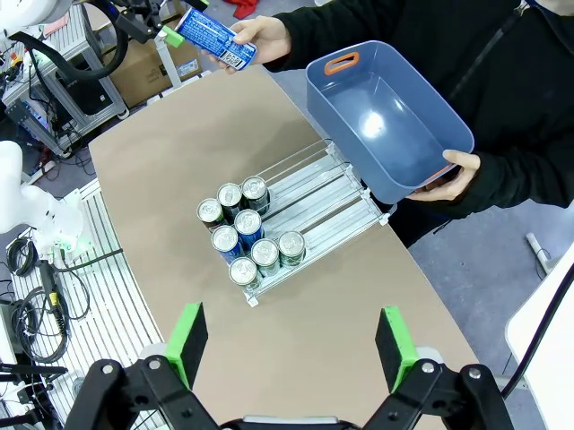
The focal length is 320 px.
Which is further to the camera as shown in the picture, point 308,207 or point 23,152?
point 23,152

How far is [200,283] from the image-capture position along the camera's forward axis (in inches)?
28.23

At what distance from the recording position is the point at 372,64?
58.1 centimetres

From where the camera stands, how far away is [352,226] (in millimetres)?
748

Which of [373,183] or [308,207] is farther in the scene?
[308,207]

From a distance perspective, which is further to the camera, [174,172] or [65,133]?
[65,133]

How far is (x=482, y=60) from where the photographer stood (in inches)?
17.74

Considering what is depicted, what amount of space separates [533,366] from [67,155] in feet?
8.512

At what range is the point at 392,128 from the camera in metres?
0.572

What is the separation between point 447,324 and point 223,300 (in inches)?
20.67

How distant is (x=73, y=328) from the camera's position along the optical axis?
0.803m

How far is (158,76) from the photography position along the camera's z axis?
1833 millimetres

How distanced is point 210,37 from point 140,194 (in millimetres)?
502

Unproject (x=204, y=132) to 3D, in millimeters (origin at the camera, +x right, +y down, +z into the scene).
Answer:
(-223, -255, 849)

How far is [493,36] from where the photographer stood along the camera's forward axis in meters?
0.409

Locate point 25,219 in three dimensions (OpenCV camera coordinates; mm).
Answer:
(-683, -11, 649)

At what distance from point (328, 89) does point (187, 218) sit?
0.447m

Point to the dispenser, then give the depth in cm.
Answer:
(331,202), 76.9 cm
